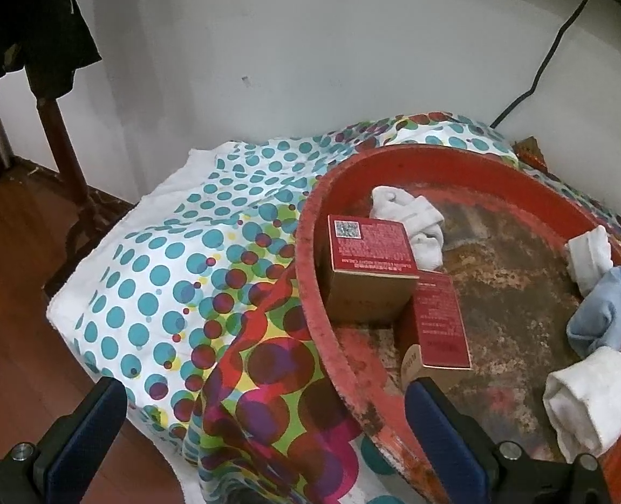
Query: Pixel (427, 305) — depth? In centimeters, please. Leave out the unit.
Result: 16.4
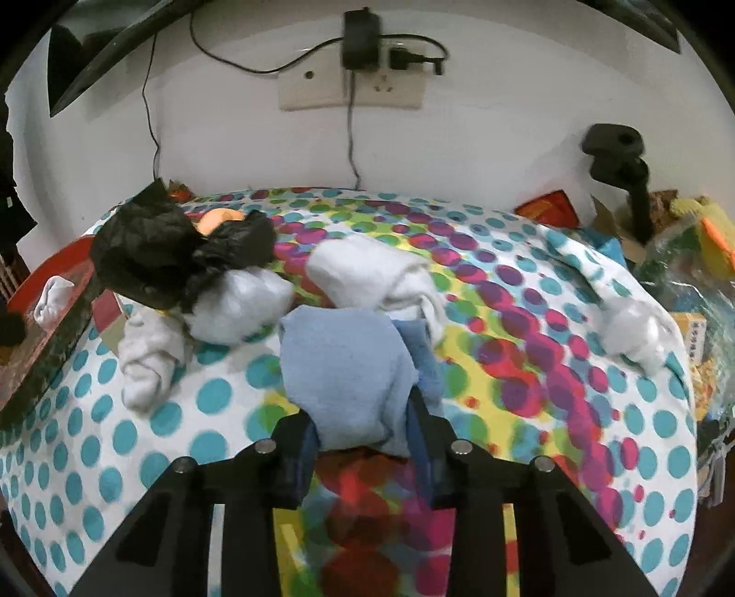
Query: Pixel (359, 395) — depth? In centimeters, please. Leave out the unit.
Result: 10.0
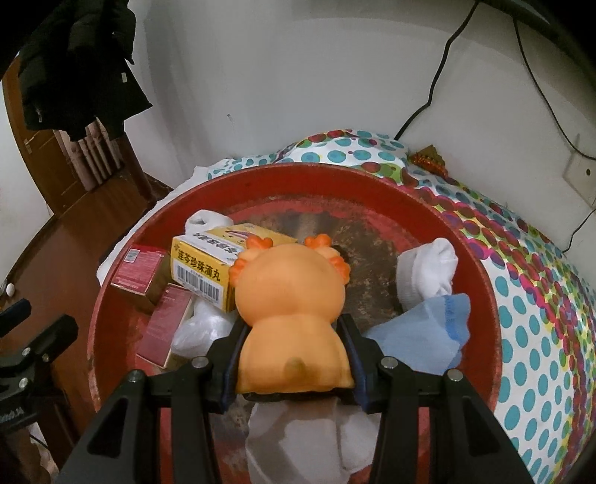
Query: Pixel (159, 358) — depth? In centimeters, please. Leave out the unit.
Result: 12.1
